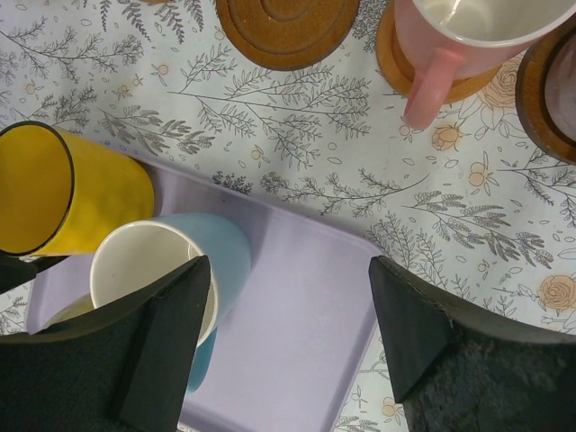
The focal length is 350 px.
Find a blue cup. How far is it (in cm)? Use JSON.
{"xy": [140, 251], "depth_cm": 23.6}
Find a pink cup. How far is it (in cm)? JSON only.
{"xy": [453, 40], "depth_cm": 15.5}
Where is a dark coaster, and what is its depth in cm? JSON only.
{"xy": [536, 121], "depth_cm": 23.7}
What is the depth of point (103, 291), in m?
0.214
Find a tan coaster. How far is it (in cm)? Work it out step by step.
Location: (284, 35)
Endpoints: (226, 35), (346, 35)
Apparent size = 346 - 226 = 120 px
True size ≈ 9.1 cm
Distance from the camera = focal length * true size / apparent size = 350 * 9.1 / 120 = 26.5 cm
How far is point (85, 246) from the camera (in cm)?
24.4
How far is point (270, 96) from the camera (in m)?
0.280
